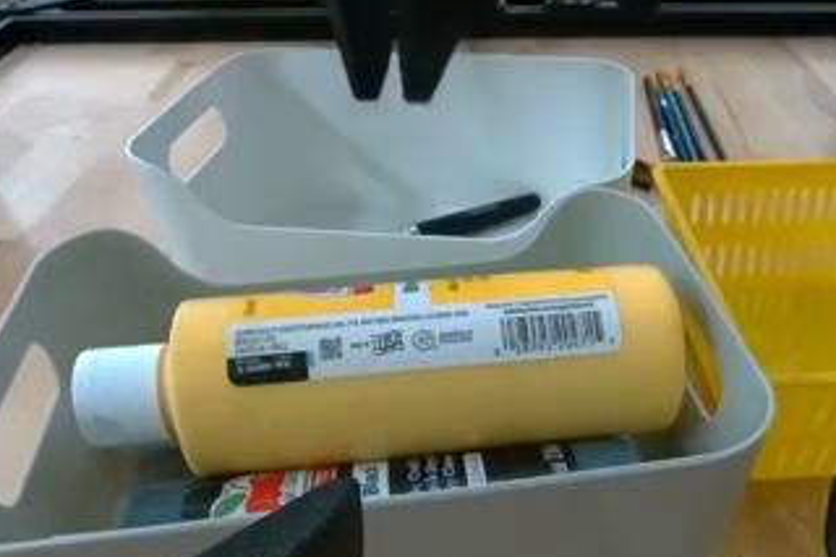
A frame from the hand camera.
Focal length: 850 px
1. how long is the thing, the yellow bottle seen at (385, 370)
Report lengths in metres. Answer in a sentence.
The overall length of the yellow bottle seen at (385, 370) works out to 0.166 meters.
2. Width of the white cap seen at (116, 372) please. Report lengths in metres. Answer in a sentence.
The white cap seen at (116, 372) measures 0.024 meters across.
3. Would you mind estimating how wide the yellow bottle seen at (385, 370) is? Report lengths in metres. Answer in a sentence.
The breadth of the yellow bottle seen at (385, 370) is about 0.046 meters.
